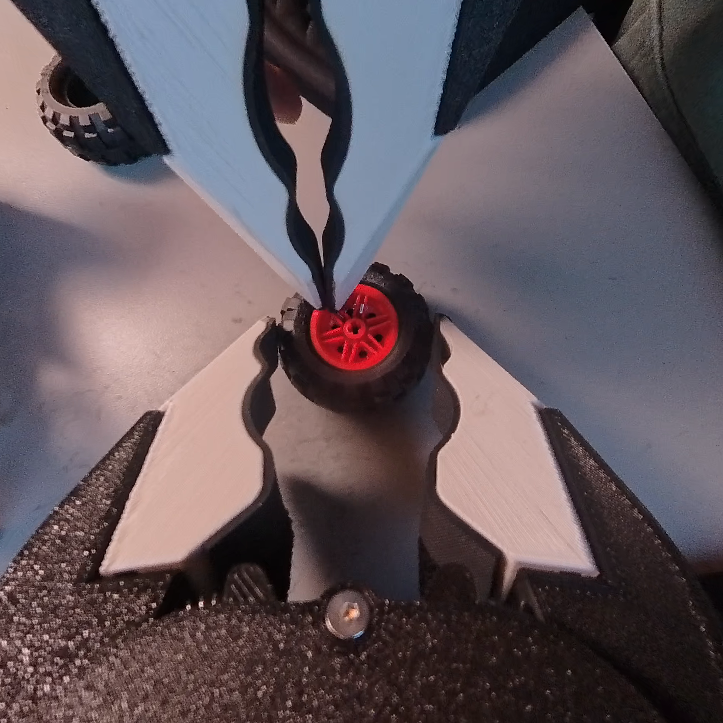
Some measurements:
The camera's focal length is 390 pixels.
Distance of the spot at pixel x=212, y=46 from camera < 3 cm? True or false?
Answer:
false
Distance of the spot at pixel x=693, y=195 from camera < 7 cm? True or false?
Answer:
false
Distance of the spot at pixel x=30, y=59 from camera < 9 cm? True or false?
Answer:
false
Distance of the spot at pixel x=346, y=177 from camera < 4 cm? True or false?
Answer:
false
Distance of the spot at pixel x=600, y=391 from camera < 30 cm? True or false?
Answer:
true
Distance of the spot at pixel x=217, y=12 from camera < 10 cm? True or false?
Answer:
true
